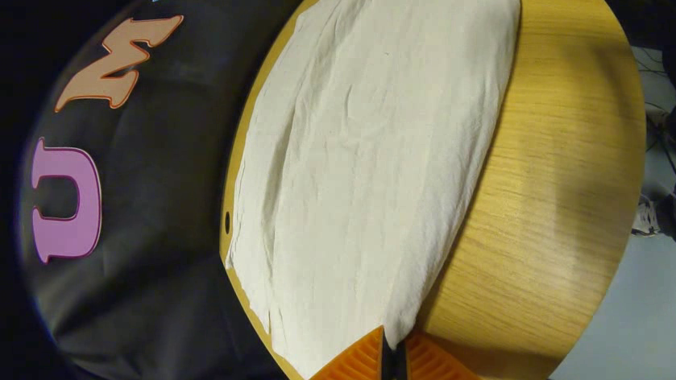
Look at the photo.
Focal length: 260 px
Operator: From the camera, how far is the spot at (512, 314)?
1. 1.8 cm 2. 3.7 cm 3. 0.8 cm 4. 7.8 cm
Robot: 4
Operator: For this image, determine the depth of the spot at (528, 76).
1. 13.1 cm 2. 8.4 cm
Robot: 2
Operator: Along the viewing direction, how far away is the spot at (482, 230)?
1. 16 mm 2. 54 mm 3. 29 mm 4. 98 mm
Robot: 4
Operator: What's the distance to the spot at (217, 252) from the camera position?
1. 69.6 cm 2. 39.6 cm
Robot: 1
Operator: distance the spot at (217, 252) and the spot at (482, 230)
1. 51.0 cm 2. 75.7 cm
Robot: 2
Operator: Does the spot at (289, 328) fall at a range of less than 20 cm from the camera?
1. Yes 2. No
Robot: 2
